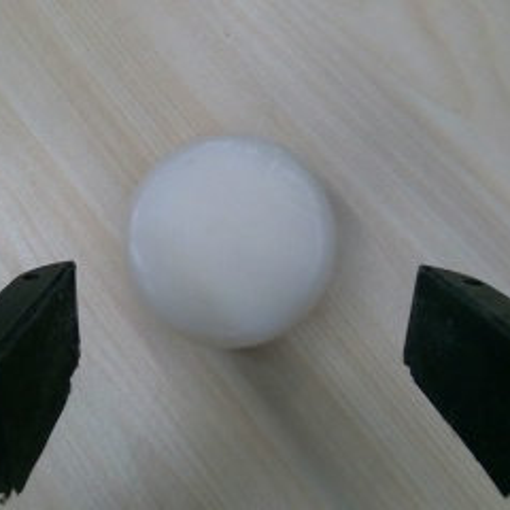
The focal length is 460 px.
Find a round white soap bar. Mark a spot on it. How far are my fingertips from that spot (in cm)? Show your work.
Where the fingertips would meet: at (233, 290), depth ≈ 11.2 cm
Round white soap bar: at (230, 228), depth ≈ 13.2 cm
Ahead = object depth - fingertip depth = 13.2 - 11.2 = 2.0 cm
Right of the fingertips ≈ 0.1 cm
Down from the fingertips ≈ -1.6 cm
Distance = √(ahead² + right² + down²) = √(2.0² + 0.1² + (-1.6)²) = 2.6 cm
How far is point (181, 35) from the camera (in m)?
0.17
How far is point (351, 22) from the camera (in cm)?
16.9
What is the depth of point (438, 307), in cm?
8.7
